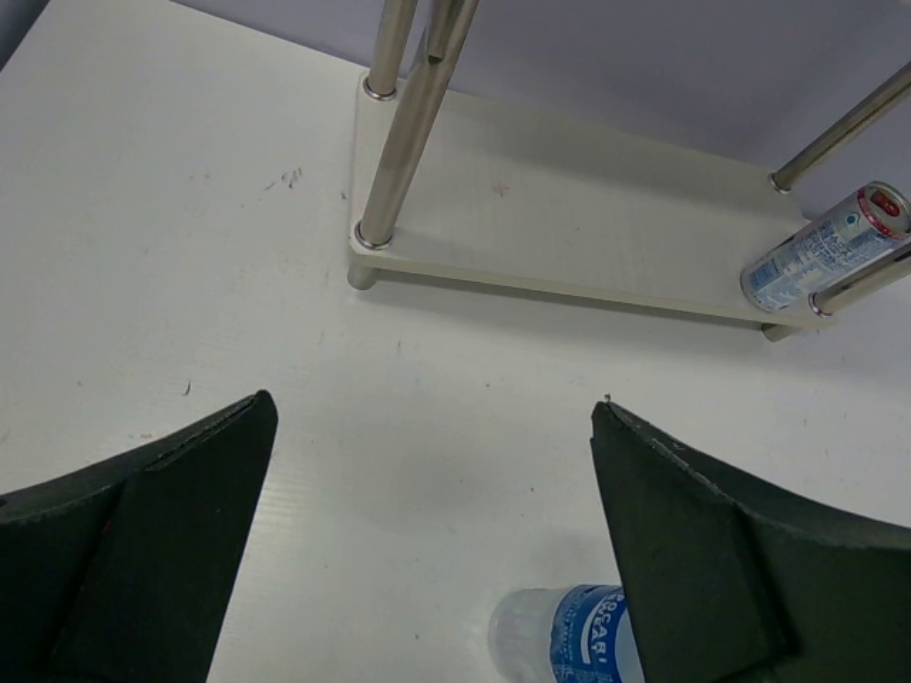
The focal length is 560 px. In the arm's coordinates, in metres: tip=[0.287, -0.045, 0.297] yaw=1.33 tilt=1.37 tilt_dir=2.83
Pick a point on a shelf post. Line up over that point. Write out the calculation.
Shelf post: pixel (450, 20)
Spot straight below the gripper: (314, 544)
Offset right in the image ≈ 0.010 m
Offset up in the image ≈ 0.206 m
Image right, in the arm's axes = (cos(yaw), sin(yaw)) = (cos(1.33), sin(1.33)) = (0.238, 0.971)
Image up, in the arm's axes = (-sin(yaw), cos(yaw)) = (-0.971, 0.238)
Move = offset right · image right + offset up · image up = 0.010 · (0.238, 0.971) + 0.206 · (-0.971, 0.238) = (-0.198, 0.059) m
Goal = tip + move = (0.287, -0.045) + (-0.198, 0.059) = (0.089, 0.014) m
Distance to move = √((-0.198)² + 0.059²) = 0.207 m
Lined up to begin with (within 0.02 m)? 0.207 ≥ 0.02, so no
